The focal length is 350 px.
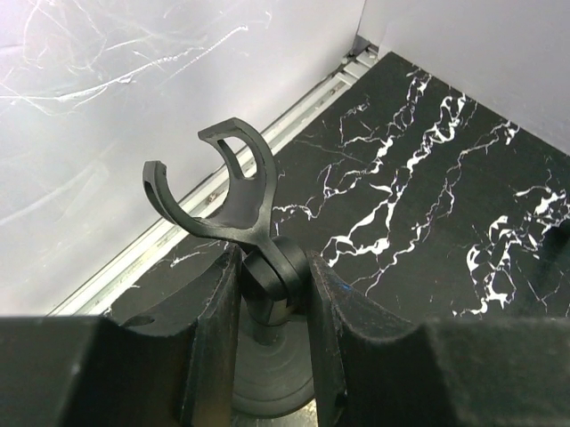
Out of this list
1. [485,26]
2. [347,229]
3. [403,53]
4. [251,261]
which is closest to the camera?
[251,261]

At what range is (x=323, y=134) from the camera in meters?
0.384

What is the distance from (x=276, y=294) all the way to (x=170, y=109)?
0.217 m

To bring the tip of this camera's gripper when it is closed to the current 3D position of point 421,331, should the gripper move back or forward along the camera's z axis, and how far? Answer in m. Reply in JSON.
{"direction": "back", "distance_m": 0.116}

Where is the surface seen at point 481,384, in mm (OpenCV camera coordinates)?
(18, 15, 30)

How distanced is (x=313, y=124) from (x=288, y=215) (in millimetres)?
119

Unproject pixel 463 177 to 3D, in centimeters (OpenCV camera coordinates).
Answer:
(19.8, -4.2, 37.0)

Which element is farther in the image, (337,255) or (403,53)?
(403,53)

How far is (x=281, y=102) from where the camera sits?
0.425 m

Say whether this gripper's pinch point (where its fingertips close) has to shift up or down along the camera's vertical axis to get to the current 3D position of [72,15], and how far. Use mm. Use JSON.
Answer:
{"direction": "up", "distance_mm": 124}

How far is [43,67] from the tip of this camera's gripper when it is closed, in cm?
16.3

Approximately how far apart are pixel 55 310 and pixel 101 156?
0.504ft

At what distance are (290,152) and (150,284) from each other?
19.0 cm

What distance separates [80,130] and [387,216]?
0.886 feet

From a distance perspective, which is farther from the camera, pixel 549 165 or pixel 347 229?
pixel 549 165

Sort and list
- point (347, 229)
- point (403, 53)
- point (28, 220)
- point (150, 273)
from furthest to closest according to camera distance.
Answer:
point (403, 53) → point (347, 229) → point (150, 273) → point (28, 220)

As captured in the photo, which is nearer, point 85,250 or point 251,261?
point 251,261

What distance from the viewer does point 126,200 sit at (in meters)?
0.308

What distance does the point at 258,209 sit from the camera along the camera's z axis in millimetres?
124

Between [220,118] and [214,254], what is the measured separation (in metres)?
0.135

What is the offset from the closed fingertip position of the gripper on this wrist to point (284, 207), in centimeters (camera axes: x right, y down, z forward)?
(0.8, -2.7, 19.1)

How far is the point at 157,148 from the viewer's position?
29.8 centimetres

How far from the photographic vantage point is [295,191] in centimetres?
34.9

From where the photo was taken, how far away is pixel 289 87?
0.419 m

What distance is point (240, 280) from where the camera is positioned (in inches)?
4.09

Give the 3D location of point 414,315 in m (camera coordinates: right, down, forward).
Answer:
(0.118, 0.086, 0.300)

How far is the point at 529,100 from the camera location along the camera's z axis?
15.25 inches
